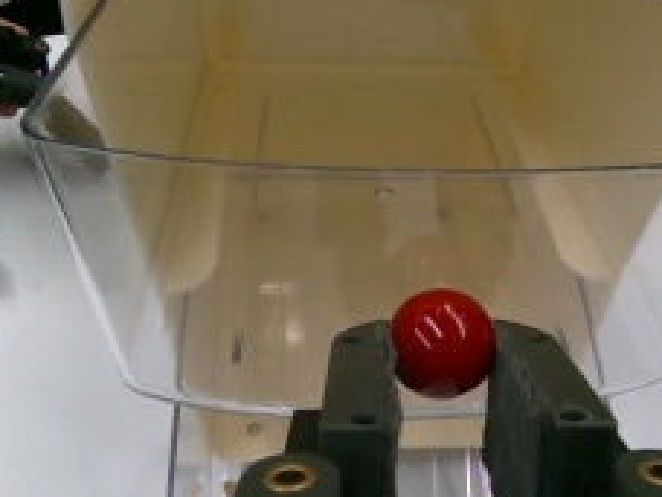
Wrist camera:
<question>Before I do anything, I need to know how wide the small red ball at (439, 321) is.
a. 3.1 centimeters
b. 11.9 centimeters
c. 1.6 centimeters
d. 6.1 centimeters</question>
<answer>c</answer>
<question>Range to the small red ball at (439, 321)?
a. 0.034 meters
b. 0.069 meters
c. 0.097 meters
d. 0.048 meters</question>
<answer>c</answer>
